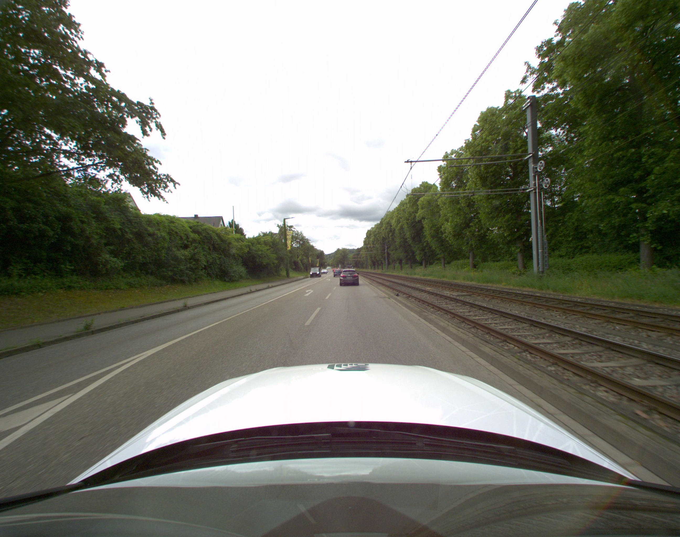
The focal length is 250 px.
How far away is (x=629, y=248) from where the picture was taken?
47.7 ft

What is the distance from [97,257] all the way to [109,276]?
51.5 inches

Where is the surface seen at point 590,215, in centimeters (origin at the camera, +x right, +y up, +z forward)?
(1280, 268, 1327)

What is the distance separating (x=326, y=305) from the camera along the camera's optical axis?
10.5 metres

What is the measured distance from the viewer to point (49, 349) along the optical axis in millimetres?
5944

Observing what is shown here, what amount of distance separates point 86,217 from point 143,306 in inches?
231

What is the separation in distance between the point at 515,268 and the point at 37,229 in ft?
90.1

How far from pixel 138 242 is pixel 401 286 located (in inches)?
743

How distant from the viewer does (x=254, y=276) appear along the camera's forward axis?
33370 millimetres

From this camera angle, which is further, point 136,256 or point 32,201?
point 136,256

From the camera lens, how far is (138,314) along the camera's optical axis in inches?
390

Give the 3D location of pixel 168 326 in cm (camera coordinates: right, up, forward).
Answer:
(-555, -183, 799)

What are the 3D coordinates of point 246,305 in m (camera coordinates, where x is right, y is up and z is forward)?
(-4.69, -1.80, 12.09)

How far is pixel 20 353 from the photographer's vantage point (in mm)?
5701

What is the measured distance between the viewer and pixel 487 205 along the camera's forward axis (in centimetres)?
2091

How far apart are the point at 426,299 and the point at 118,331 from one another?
39.1 feet

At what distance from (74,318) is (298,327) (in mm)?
9082

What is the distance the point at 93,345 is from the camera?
603 cm

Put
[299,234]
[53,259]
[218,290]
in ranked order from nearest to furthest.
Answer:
[53,259]
[218,290]
[299,234]

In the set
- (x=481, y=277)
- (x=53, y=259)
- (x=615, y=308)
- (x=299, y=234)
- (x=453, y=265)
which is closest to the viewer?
(x=615, y=308)

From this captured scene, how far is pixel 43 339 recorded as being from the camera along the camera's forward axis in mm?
6307

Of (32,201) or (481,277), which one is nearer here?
(32,201)
